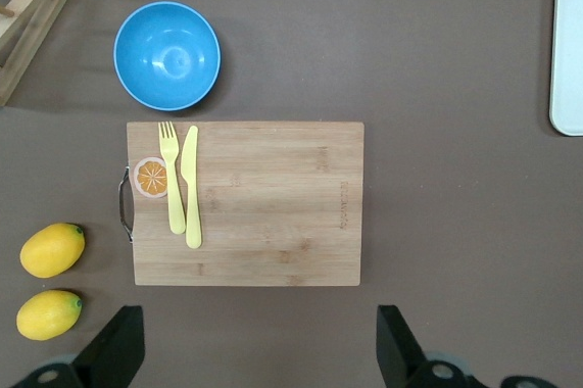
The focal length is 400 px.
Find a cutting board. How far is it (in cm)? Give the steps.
Position in the image: (281, 183)
Edge pixels: (134, 203), (360, 203)
Size in the image = 360 - 134 = 226 px
Physical size ≈ 32.3 cm
Depth = focal length * physical size / size in the image = 400 * 32.3 / 226 = 57.2 cm
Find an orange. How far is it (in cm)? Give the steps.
Position in the image: (150, 173)
Edge pixels: (150, 157), (150, 197)
Size in the image = 197 - 157 = 40 px
Physical size ≈ 5.6 cm
Depth = focal length * physical size / size in the image = 400 * 5.6 / 40 = 56.0 cm
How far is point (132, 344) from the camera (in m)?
0.141
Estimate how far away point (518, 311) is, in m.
0.597
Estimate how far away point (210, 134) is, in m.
0.551
